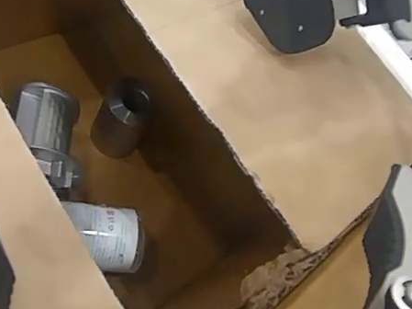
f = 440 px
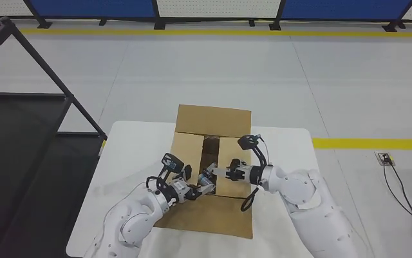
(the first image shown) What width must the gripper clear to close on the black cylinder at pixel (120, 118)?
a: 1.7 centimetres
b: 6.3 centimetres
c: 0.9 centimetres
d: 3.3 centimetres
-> d
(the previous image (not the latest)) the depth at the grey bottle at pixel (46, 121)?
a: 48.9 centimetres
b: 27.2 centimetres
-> b
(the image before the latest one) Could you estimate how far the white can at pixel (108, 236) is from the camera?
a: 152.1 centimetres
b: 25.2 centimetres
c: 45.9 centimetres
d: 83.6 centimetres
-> b
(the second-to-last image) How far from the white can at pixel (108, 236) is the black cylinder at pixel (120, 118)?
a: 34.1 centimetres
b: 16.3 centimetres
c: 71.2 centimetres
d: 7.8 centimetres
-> d
